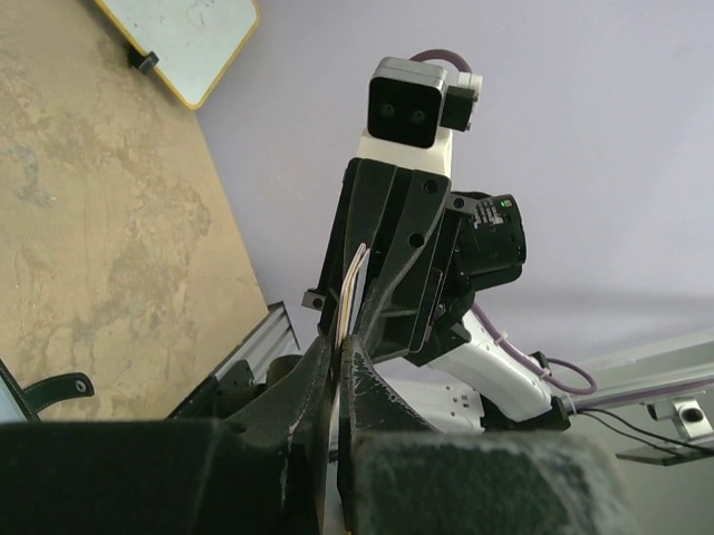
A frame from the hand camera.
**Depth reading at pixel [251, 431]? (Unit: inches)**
2.7

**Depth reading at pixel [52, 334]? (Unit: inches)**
14.0

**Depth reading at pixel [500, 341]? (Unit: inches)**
18.0

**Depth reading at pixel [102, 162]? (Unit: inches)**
18.2

